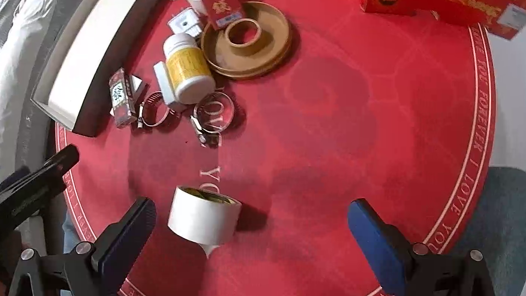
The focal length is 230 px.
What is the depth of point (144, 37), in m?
0.249
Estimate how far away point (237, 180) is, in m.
0.183
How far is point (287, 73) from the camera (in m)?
0.193
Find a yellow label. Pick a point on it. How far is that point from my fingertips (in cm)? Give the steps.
Where the fingertips would meet: at (252, 196), depth ≈ 12.9 cm
Yellow label: at (187, 63), depth ≈ 18.0 cm
Forward = object depth − fingertip depth = 18.0 − 12.9 = 5.1 cm
Right of the fingertips ≈ -5.4 cm
Down from the fingertips ≈ -9.4 cm
Total distance = √(forward² + right² + down²) = √(5.1² + (-5.4)² + (-9.4)²) = 12.0 cm
